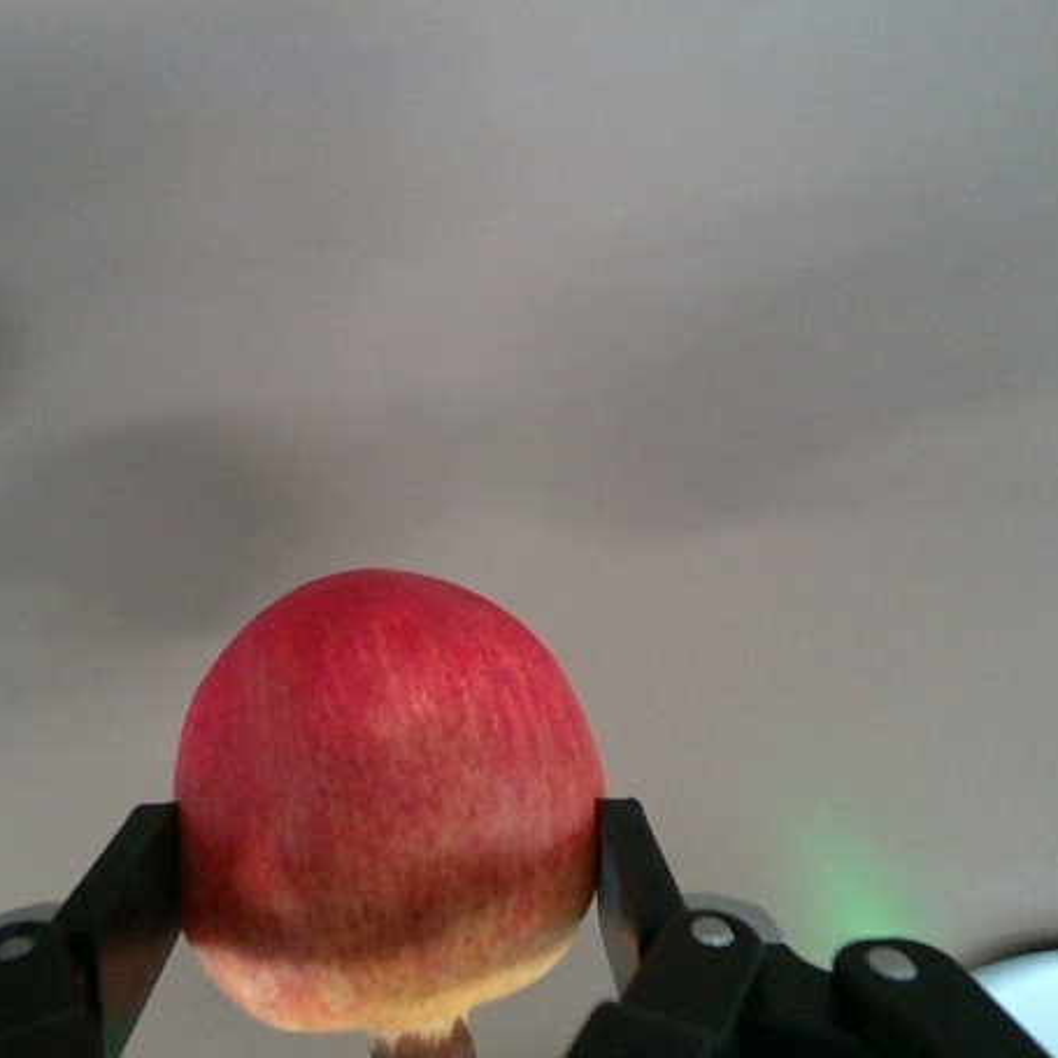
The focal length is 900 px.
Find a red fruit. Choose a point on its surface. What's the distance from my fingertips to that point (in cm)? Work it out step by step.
Where the fingertips would meet: at (388, 831), depth ≈ 16.4 cm
Red fruit: at (387, 784), depth ≈ 12.8 cm
Ahead = object depth - fingertip depth = 12.8 - 16.4 = -3.6 cm
Right of the fingertips ≈ 0.2 cm
Down from the fingertips ≈ -2.0 cm
Straight-line distance = √(ahead² + right² + down²) = √((-3.6)² + 0.2² + (-2.0)²) = 4.1 cm
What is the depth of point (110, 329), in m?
0.249
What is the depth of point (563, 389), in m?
0.272
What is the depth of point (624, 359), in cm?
26.8
